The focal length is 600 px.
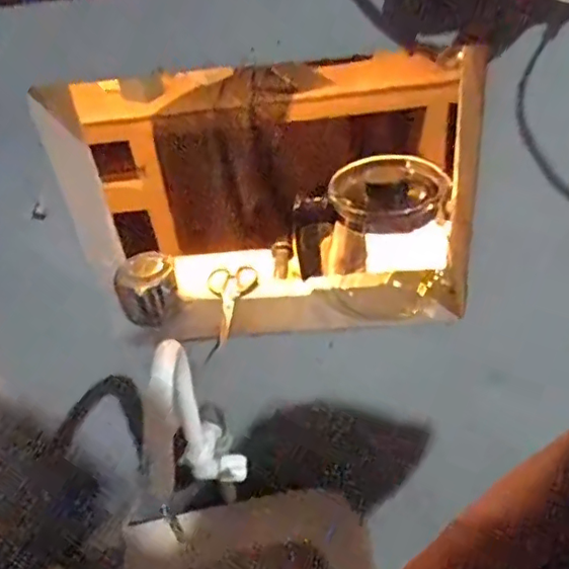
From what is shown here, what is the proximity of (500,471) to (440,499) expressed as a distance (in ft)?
0.309

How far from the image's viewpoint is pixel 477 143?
596mm

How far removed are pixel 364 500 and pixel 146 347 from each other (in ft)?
1.288

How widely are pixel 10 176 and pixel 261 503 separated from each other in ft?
1.868

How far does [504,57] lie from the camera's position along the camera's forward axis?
1.654 feet

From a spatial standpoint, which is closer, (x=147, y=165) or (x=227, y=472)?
(x=227, y=472)

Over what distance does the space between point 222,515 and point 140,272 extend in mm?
383

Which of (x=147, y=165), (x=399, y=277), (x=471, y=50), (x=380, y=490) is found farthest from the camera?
(x=147, y=165)

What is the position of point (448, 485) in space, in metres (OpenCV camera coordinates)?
(0.225, 0.277, 0.831)

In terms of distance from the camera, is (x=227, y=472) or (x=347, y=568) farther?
(x=347, y=568)

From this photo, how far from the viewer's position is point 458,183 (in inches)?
24.69

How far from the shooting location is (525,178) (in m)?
0.613

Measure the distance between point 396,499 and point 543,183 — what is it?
19.23 inches

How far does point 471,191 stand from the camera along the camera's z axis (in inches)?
24.98

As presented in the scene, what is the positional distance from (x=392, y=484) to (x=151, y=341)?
39.9 cm

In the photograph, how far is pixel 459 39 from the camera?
0.498 metres

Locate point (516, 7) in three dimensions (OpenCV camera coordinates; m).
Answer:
(0.170, -0.203, 0.441)

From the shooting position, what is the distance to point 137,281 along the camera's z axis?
0.704m

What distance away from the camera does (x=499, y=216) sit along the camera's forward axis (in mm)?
648

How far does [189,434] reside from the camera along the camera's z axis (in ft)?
2.167

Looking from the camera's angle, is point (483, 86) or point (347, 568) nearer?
point (483, 86)

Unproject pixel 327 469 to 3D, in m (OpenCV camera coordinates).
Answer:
(0.061, 0.263, 0.858)

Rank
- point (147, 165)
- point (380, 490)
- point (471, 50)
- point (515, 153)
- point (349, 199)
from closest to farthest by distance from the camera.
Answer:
point (471, 50) < point (515, 153) < point (349, 199) < point (380, 490) < point (147, 165)
